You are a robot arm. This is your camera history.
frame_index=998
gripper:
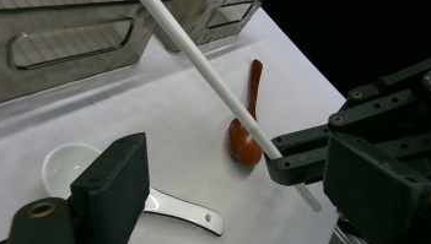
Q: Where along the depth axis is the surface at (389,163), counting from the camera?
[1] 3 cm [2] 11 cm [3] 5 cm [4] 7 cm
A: [4]
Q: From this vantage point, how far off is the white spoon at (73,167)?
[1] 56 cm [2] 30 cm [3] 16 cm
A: [3]
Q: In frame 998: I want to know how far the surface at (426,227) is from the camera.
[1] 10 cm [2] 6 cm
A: [2]
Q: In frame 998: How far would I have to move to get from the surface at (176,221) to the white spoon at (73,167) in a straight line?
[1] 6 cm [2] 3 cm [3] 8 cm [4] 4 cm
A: [3]
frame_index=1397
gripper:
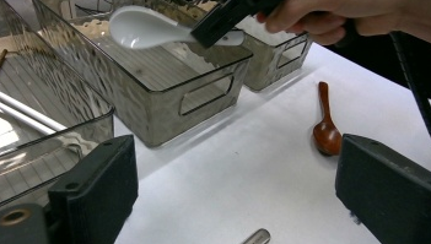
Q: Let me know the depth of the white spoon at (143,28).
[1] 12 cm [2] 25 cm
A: [2]
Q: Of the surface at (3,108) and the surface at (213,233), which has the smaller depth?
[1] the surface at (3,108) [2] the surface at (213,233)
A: [2]
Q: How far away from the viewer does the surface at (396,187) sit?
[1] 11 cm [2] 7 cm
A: [2]
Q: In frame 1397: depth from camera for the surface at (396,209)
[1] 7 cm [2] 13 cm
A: [1]
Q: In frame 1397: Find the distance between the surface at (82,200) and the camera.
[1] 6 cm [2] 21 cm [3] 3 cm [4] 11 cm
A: [1]
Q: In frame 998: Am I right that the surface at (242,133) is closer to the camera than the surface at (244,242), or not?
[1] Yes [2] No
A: [2]
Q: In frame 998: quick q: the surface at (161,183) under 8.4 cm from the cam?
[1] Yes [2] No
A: [2]
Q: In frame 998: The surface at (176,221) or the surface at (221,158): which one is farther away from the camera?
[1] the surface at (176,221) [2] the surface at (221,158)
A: [2]
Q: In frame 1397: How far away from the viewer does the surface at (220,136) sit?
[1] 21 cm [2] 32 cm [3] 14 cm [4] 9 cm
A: [2]
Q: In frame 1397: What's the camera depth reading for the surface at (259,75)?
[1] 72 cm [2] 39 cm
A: [2]
